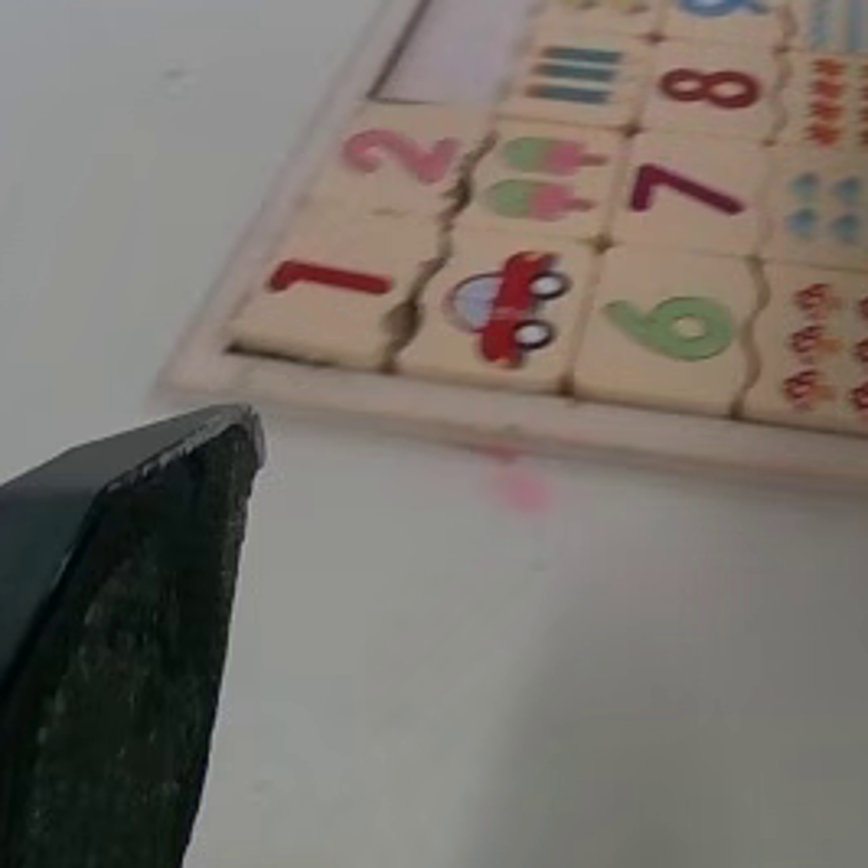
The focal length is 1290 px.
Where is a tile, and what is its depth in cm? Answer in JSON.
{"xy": [664, 344], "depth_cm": 20.9}
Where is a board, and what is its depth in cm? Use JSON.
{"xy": [644, 132], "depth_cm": 25.3}
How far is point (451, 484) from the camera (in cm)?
19.0
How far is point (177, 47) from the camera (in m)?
0.280
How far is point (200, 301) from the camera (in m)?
0.218
